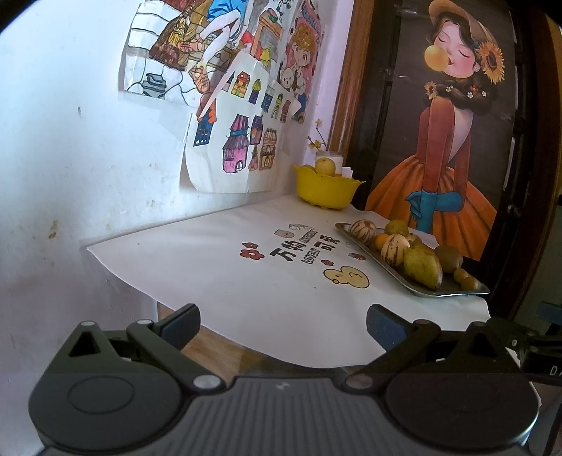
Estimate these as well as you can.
Q: How much further away from here is the spot at pixel (443, 218) than the spot at pixel (162, 255)? Use a full sentence.
A: The additional distance from the camera to the spot at pixel (443, 218), beyond the spot at pixel (162, 255), is 68.0 cm.
Q: How far apart, point to point, are the spot at pixel (443, 218) and the spot at pixel (474, 240)? Use a full sentence.
A: Between the spot at pixel (443, 218) and the spot at pixel (474, 240), the distance is 18.9 cm.
Q: Kindly provide the distance between the spot at pixel (162, 255) and the spot at pixel (103, 273). Use a full sentence.
A: distance from the spot at pixel (162, 255) to the spot at pixel (103, 273) is roughly 9.1 cm
Q: What's the range from the camera to the spot at pixel (138, 199)? Use a full sentence.
A: The estimated depth of the spot at pixel (138, 199) from the camera is 29.4 cm.
Q: The spot at pixel (386, 198) vs the spot at pixel (103, 273): is the first one nearer the camera? (Y/N)
A: N
Q: Could you estimate how far the spot at pixel (474, 240) is from the camera? Tell me briefly.
A: The depth of the spot at pixel (474, 240) is 91.6 cm.
